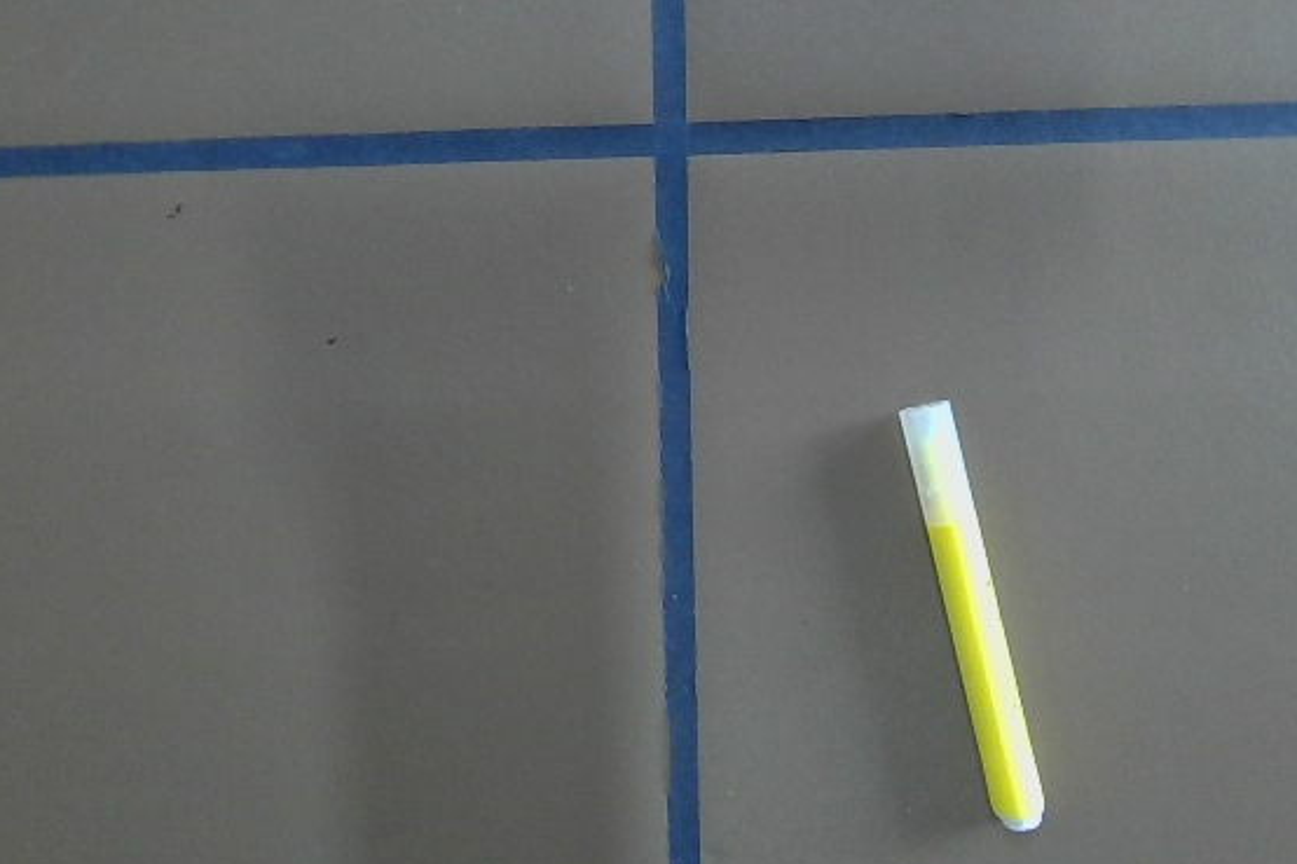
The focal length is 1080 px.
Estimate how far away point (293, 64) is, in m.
0.341
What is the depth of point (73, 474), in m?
0.352
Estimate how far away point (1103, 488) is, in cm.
33.3
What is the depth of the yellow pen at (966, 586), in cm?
33.4
